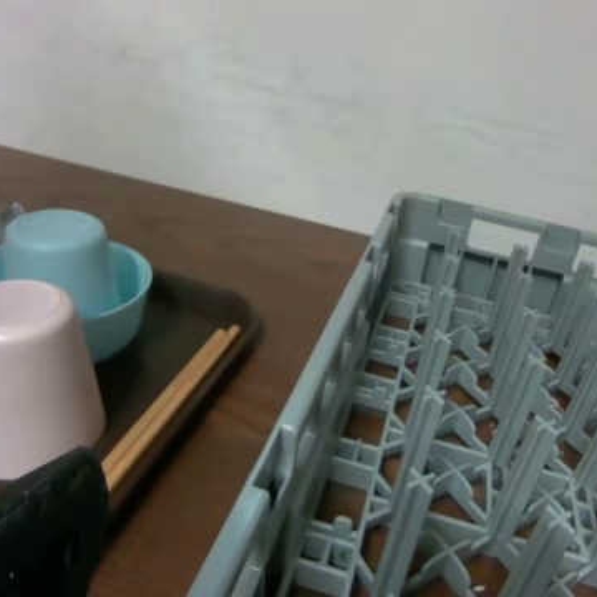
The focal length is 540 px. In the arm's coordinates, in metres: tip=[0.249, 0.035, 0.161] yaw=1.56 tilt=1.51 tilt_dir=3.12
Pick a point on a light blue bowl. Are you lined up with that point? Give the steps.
Light blue bowl: pixel (111, 325)
Where the gripper would land if lowered vertically: below the picture
Offset right in the picture: about -0.141 m
Offset up in the picture: about 0.221 m
Picture right, in the arm's axes = (cos(yaw), sin(yaw)) = (cos(1.56), sin(1.56)) = (0.011, 1.000)
Picture up, in the arm's axes = (-sin(yaw), cos(yaw)) = (-1.000, 0.011)
Move = offset right * picture right + offset up * picture up = -0.141 * (0.011, 1.000) + 0.221 * (-1.000, 0.011) = (-0.223, -0.139) m
Target = tip + move = (0.249, 0.035) + (-0.223, -0.139) = (0.026, -0.104) m
Distance to move = sqrt((-0.223)^2 + (-0.139)^2) = 0.263 m
Lined up (within 0.02 m)? 0.263 >= 0.02, so no
